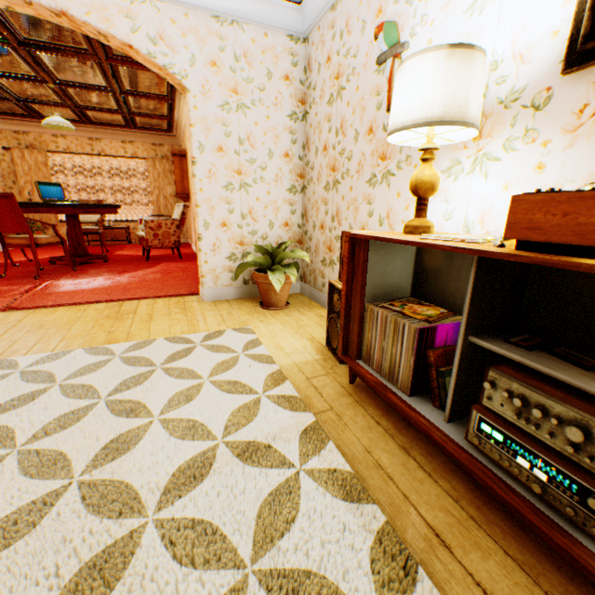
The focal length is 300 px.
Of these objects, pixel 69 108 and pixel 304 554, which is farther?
pixel 69 108

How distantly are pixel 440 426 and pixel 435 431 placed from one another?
0.05 meters

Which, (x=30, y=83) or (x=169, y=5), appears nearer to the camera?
(x=169, y=5)

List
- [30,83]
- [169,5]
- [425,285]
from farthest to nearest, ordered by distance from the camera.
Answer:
[30,83] → [169,5] → [425,285]

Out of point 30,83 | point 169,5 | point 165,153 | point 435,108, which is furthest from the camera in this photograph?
point 165,153

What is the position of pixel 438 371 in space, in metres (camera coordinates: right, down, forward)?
(0.65, 0.34, 1.38)

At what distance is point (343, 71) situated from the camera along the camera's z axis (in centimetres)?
275

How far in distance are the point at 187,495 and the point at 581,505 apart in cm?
127

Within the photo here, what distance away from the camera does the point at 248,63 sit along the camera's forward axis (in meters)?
3.21

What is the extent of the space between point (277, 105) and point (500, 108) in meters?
2.62

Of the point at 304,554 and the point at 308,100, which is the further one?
the point at 308,100

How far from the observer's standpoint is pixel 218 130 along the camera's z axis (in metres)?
3.27

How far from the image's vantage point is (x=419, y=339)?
4.60 ft

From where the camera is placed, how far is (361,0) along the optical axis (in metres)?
2.43

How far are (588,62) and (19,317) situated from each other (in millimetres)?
4564

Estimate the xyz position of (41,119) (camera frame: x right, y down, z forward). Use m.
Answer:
(-6.19, -4.31, 7.20)

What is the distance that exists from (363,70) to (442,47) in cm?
152

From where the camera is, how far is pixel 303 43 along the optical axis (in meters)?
3.37

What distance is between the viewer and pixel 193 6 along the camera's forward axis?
2879mm

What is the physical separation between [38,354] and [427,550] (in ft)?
8.86

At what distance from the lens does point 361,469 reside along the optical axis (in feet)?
4.33

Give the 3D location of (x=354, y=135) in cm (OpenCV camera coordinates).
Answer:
(52, -146, 268)

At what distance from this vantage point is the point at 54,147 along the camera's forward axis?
316 inches
